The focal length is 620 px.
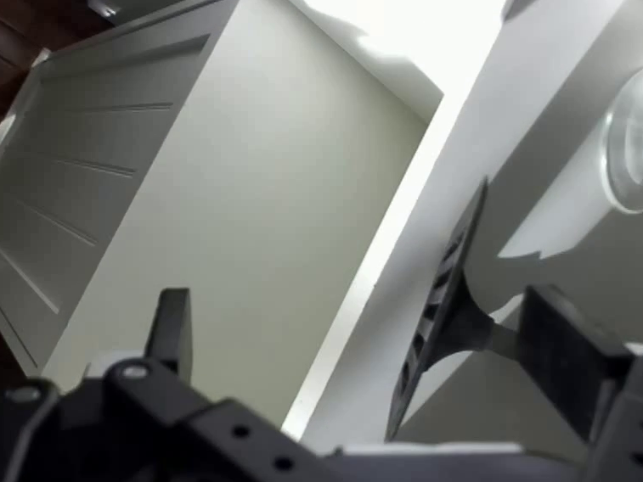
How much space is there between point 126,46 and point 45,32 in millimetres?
609

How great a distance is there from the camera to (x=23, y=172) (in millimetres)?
858

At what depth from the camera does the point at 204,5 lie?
1.885 ft

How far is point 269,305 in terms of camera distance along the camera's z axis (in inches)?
21.71

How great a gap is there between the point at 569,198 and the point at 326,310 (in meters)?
0.30

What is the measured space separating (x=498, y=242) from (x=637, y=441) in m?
0.22

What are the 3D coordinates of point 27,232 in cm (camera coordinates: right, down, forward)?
(-33.8, -0.9, 68.0)

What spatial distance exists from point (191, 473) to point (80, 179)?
0.60 metres

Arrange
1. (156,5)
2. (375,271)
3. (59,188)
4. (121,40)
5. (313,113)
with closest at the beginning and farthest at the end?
(375,271) < (313,113) < (59,188) < (121,40) < (156,5)

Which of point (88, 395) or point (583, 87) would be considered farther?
point (583, 87)

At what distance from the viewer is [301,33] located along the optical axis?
53.5cm

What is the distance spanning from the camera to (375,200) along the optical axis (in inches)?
24.11

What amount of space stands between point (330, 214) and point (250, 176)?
95 mm

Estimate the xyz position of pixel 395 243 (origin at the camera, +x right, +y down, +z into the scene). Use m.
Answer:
(0.030, 0.001, 0.263)

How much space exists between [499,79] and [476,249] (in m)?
0.08

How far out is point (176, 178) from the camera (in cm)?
47.8

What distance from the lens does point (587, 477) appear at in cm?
8.4

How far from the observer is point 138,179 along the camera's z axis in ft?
1.54

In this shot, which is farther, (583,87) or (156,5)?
(156,5)

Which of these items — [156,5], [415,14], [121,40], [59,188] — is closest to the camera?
[415,14]

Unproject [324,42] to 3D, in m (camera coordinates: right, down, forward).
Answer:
(0.002, -0.176, 0.553)

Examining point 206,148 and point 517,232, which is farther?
point 206,148

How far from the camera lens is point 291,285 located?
0.56m
